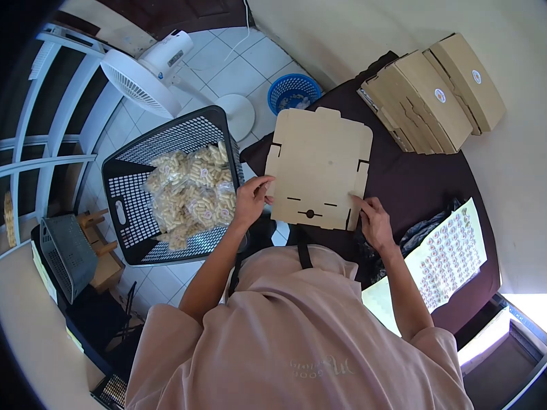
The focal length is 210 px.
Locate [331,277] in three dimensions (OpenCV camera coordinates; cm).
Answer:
(10.9, 14.1, 38.2)

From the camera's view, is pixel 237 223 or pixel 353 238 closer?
pixel 237 223

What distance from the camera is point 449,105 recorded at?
263mm

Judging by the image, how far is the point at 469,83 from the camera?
0.677 ft

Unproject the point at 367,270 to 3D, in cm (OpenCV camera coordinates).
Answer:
(24.9, 17.8, 50.8)

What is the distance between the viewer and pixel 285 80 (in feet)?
3.213

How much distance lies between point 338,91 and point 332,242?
40.5 cm

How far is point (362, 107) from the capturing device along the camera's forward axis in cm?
47.3

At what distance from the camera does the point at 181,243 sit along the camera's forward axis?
71.8 centimetres

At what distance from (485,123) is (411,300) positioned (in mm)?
402

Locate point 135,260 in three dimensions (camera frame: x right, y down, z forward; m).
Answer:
(-0.559, 0.207, 0.687)

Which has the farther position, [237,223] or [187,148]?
[187,148]

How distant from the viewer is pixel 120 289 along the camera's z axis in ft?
5.458

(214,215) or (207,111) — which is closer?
(207,111)

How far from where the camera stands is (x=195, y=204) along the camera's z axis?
0.760 meters

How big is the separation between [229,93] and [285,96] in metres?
0.384

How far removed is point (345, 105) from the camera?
1.552 ft

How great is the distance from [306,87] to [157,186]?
0.901 m

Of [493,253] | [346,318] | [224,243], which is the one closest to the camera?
[346,318]

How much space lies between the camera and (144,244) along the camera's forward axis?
75.7cm

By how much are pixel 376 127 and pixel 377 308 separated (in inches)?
21.44

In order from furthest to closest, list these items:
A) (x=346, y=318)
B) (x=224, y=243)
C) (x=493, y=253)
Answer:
(x=493, y=253)
(x=224, y=243)
(x=346, y=318)

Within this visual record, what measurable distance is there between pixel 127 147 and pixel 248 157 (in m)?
0.476
